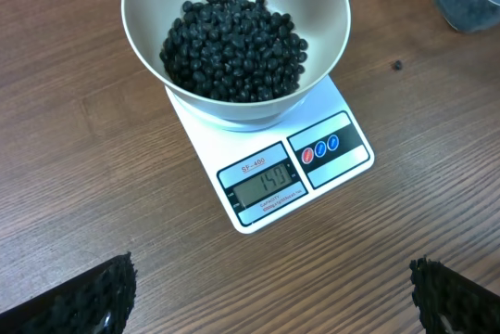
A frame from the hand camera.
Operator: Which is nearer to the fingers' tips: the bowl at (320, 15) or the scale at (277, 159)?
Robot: The scale
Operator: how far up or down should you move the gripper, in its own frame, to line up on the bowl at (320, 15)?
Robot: 7.7 cm up
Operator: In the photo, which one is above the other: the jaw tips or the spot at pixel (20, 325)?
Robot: The jaw tips
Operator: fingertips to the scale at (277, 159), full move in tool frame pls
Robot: 0.4 cm to the left, 4.3 cm down and 18.3 cm forward
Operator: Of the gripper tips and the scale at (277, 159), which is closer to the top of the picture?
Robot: The scale at (277, 159)
